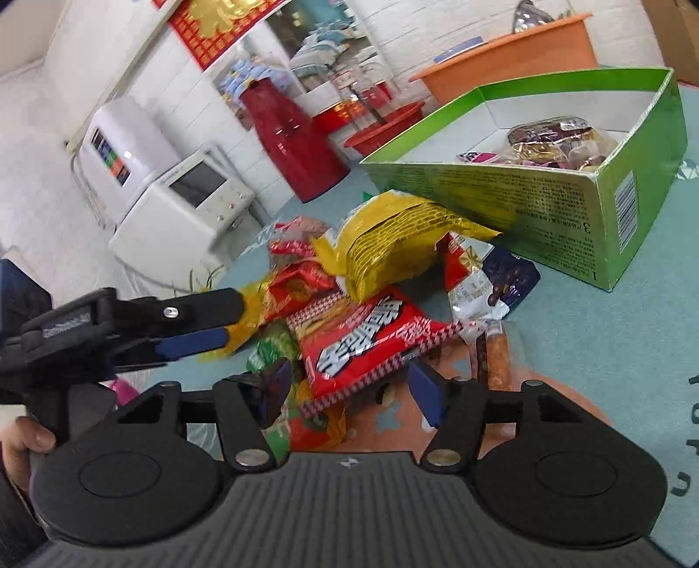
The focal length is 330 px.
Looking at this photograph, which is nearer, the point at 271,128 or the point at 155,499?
the point at 155,499

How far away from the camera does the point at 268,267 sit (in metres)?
0.491

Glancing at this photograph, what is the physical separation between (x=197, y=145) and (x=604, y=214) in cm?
96.5

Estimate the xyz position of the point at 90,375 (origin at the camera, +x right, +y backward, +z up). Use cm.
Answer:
(-14.3, -12.9, -4.9)

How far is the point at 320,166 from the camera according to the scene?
65.4 cm

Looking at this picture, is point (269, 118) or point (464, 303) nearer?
point (464, 303)

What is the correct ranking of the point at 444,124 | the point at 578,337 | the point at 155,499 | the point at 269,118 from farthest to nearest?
the point at 269,118 > the point at 444,124 > the point at 578,337 > the point at 155,499

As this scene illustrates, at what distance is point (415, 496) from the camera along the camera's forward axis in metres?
0.046

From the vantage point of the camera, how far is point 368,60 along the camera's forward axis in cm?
56.1

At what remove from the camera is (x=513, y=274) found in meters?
0.169

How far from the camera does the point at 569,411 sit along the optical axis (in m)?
0.066

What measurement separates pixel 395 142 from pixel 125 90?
955mm

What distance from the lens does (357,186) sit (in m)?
0.554

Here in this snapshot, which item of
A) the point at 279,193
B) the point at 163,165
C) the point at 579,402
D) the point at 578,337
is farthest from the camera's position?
the point at 279,193

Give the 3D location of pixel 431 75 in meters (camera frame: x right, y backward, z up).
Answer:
(0.115, -0.392, 0.305)

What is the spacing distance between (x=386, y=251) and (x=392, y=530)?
146mm

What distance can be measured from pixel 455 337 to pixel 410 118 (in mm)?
484

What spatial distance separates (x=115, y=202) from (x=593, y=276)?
102.2 cm

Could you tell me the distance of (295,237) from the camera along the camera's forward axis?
0.351 meters

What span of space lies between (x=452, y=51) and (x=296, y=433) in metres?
0.595

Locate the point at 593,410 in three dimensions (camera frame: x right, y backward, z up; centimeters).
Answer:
(10.1, -10.1, -5.3)

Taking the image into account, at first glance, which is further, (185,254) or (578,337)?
(185,254)

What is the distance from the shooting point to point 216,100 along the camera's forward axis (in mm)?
700
